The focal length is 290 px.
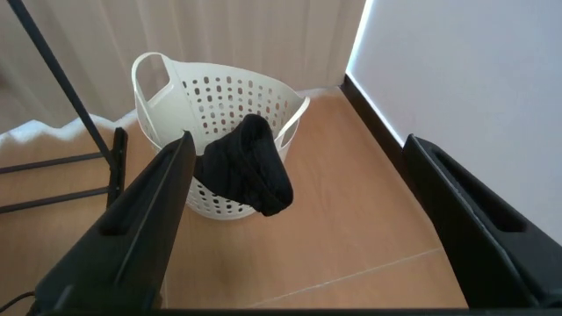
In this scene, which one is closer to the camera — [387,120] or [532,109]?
[532,109]

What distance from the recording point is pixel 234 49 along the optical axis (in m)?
1.08

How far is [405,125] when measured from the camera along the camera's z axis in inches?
40.28

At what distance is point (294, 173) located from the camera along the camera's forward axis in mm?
1041

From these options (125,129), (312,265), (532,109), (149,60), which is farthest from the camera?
(125,129)

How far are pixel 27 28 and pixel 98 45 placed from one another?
0.37 meters

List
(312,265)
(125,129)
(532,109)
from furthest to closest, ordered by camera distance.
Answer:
(125,129), (312,265), (532,109)

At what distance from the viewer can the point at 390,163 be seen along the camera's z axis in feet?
3.66

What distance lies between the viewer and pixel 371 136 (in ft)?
3.98

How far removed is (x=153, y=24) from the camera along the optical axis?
918 mm

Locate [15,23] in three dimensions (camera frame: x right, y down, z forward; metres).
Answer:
(-0.765, -0.395, 0.822)

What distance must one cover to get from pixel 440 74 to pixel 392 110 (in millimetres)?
252

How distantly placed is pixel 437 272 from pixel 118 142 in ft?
3.73

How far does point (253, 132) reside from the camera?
0.64 metres

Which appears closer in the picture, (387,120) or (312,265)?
(312,265)

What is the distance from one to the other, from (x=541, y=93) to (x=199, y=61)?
994 mm

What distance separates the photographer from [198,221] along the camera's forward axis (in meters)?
0.89

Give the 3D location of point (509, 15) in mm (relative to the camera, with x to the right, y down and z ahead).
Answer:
(509, -322, 636)

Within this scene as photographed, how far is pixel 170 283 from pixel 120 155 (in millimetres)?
503

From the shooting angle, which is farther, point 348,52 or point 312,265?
point 348,52

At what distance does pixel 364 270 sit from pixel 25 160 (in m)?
1.20

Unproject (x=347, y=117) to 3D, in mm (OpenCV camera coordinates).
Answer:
(297, -189, 1286)

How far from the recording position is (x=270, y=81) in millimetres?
857
